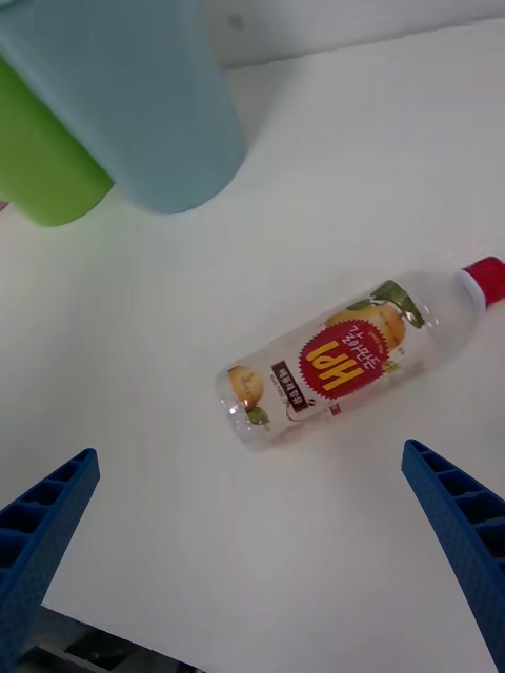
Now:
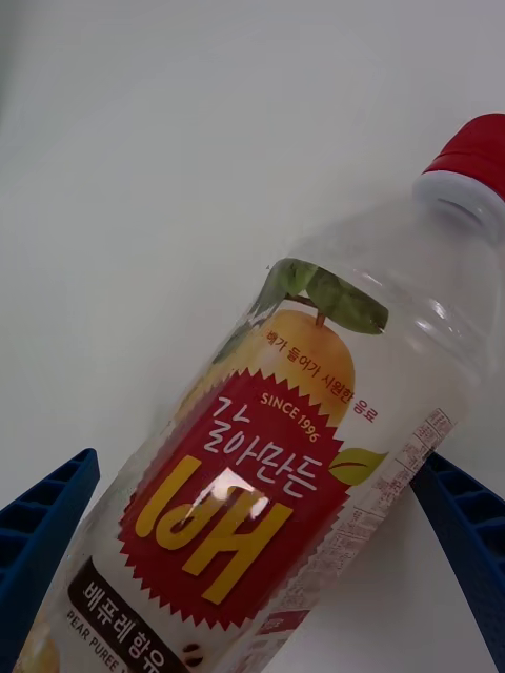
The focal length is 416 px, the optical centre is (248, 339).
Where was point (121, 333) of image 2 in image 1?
[283, 288]
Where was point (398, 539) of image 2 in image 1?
[384, 412]
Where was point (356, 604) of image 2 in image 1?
[356, 432]
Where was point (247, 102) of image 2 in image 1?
[385, 196]
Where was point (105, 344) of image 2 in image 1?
[273, 291]
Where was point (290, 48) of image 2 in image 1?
[417, 176]
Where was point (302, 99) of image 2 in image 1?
[413, 204]
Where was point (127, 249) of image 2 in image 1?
[299, 249]
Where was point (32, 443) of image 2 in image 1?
[220, 325]
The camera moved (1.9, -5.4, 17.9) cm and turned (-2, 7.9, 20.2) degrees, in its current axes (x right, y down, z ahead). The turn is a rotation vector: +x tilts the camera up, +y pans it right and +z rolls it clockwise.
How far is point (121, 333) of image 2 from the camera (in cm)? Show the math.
In image 1: (283, 288)
Lens distortion: small
Without the rotation = (283, 288) rotated by (2, -7.9, -20.2) degrees = (204, 274)
Shift in x = 204 - 121 = 83 px
Pixels from centre = 204 - 248 = -44 px
Depth = (focal length × move right - pixels from centre × move ahead) / shift = (416 × 1.9 - (-44) × 17.9) / 83 = (790.4 - (-787.6)) / 83 = 1578 / 83 = 19.0 cm
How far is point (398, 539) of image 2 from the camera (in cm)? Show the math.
In image 1: (384, 412)
Lens distortion: small
Without the rotation = (384, 412) rotated by (2, -7.9, -20.2) degrees = (337, 355)
Shift in y = 355 - 539 = -184 px
Pixels from centre = 355 - 339 = 16 px
Depth = (focal length × move down - pixels from centre × move ahead) / shift = (416 × (-5.4) - 16 × 17.9) / (-184) = (-2246.4 - 286.4) / (-184) = -2532.8 / (-184) = 13.8 cm
